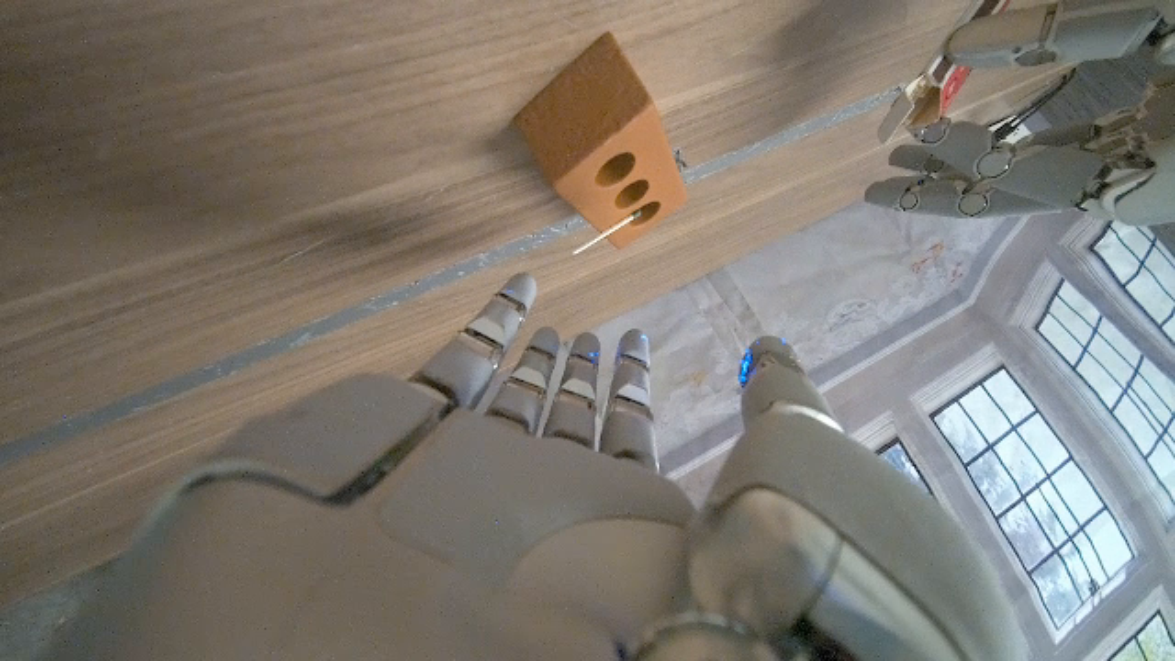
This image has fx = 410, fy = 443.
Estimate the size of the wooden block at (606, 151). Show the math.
Actual size ≈ 9.9 cm
Edge pixels: (559, 74), (652, 226)
Size in the image = √((652 - 559)² + (226 - 74)²) = 178 px
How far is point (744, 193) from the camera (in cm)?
40.4
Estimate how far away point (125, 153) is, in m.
0.13
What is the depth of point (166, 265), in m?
0.16
